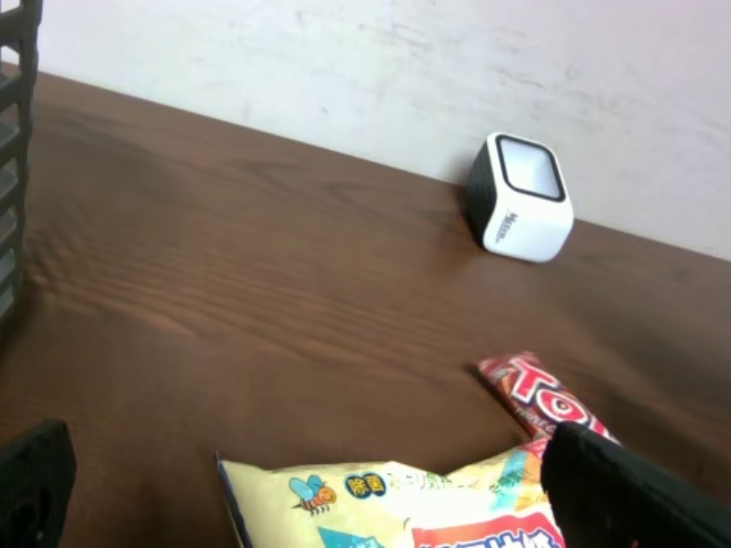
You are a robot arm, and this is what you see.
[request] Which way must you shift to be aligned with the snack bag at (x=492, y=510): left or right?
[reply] right
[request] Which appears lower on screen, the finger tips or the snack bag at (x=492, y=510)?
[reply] the snack bag at (x=492, y=510)
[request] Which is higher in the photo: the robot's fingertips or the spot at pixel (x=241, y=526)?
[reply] the robot's fingertips
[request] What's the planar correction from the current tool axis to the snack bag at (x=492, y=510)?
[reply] 87 millimetres right, then 125 millimetres down
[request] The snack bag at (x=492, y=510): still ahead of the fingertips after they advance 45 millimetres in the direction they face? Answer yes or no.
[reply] yes
